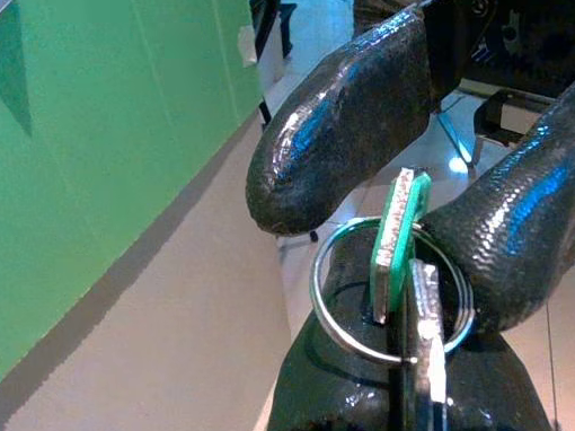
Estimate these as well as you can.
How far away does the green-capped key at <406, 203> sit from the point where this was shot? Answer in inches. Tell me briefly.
Along the camera's viewing axis, the green-capped key at <406, 203> is 2.7 inches out.
